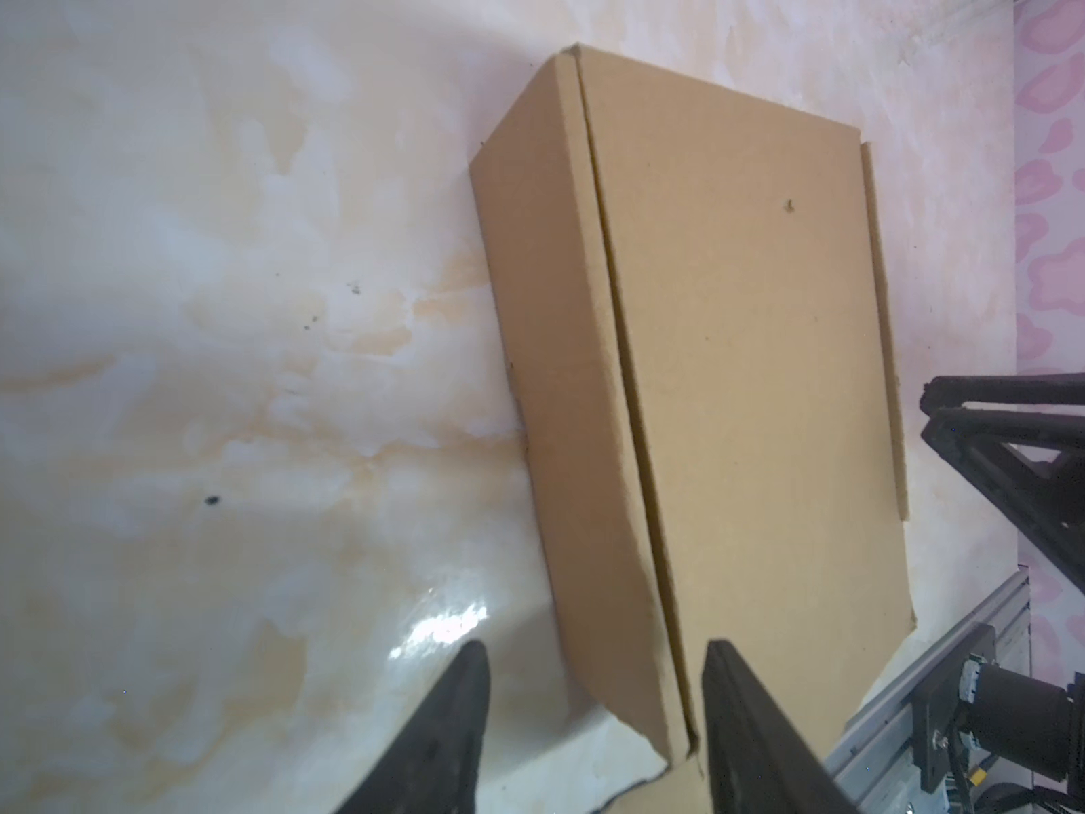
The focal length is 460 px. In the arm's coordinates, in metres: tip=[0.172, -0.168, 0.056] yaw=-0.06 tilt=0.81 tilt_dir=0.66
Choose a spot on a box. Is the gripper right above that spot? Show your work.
Box: at (673, 199)
Going straight down, the gripper lands at: (480, 597)
Gap right in the picture ≈ 0.026 m
Gap up in the picture ≈ 0.100 m
Picture right, in the arm's axes = (cos(yaw), sin(yaw)) = (cos(-0.06), sin(-0.06)) = (0.998, -0.060)
Picture up, in the arm's axes = (-sin(yaw), cos(yaw)) = (0.060, 0.998)
Move = gap right × picture right + gap up × picture up = 0.026 × (0.998, -0.060) + 0.100 × (0.060, 0.998) = (0.032, 0.098) m
Goal = tip + move = (0.172, -0.168) + (0.032, 0.098) = (0.204, -0.070) m
Length of the move = √(0.032² + 0.098²) = 0.103 m
Lined up (within 0.02 m)? 0.103 ≥ 0.02, so no
